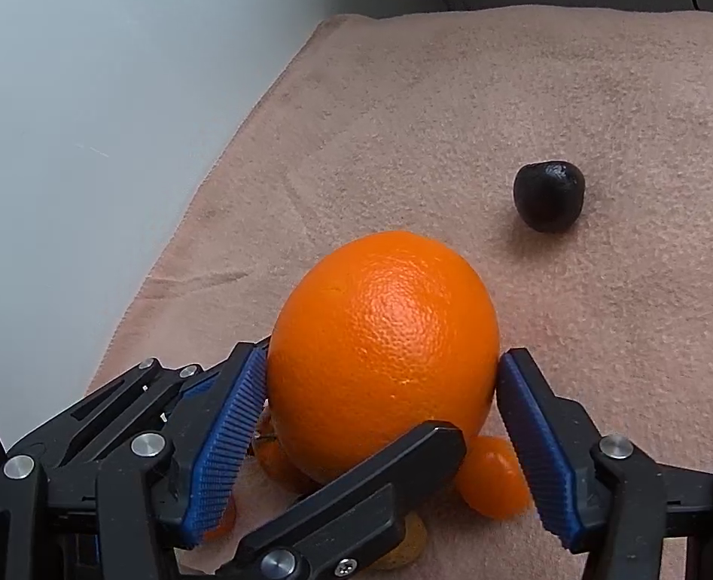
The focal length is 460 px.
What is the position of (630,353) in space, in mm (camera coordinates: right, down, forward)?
(87, 23, 129)

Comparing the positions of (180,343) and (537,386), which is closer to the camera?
(537,386)

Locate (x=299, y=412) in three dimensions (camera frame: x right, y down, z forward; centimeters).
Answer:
(-1.5, 3.1, 11.5)

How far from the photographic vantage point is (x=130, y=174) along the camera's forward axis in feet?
0.882

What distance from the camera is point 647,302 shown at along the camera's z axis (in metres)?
0.131

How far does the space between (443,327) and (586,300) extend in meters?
0.065

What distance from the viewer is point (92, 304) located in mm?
276

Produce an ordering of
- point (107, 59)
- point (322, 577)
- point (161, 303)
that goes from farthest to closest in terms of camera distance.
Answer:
1. point (161, 303)
2. point (107, 59)
3. point (322, 577)

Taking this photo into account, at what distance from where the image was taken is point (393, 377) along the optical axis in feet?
0.353

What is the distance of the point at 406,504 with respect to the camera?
9.5 centimetres

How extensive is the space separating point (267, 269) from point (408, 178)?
89mm

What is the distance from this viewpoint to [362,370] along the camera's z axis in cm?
10.9

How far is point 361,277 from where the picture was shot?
118mm

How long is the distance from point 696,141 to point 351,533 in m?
0.172

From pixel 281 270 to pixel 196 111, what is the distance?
139 millimetres

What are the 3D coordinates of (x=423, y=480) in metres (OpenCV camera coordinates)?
(0.014, 0.043, 0.097)

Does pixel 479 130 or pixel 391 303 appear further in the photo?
pixel 479 130

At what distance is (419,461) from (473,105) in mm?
173

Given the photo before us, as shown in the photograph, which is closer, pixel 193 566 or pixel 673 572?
pixel 673 572

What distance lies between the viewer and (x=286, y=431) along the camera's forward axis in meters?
0.121

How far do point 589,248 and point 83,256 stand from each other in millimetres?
282

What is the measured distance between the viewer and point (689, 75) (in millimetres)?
141

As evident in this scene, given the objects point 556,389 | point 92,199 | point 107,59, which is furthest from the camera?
point 92,199
